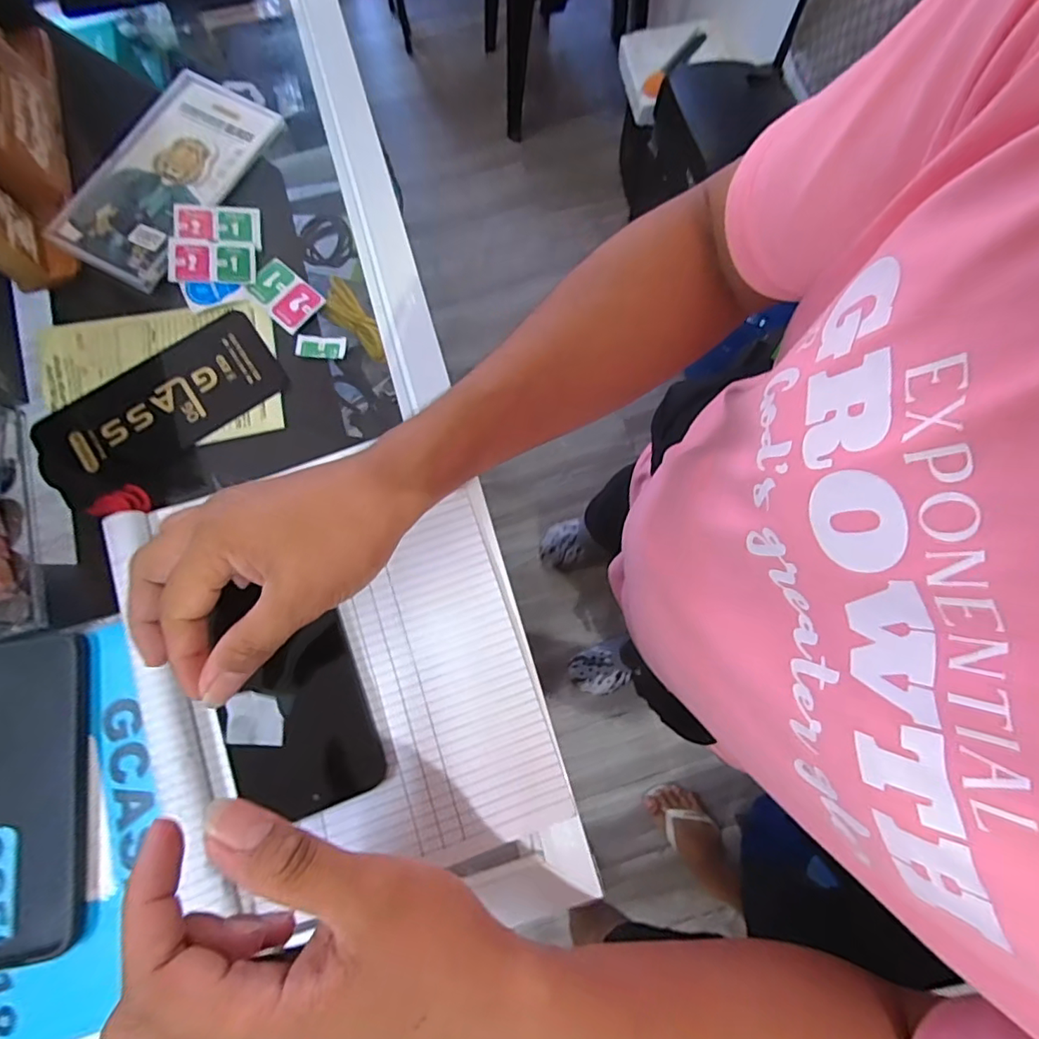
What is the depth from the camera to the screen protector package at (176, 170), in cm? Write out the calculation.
Edge pixels: (233, 91), (94, 267)
True size across the line of sight ≈ 16.5 cm
Size in the image = √((233 - 94)² + (267 - 91)²) = 224 px
Focal length ≈ 540 px
Distance = focal length × true size / size in the image = 540 × 16.5 / 224 = 39.8 cm
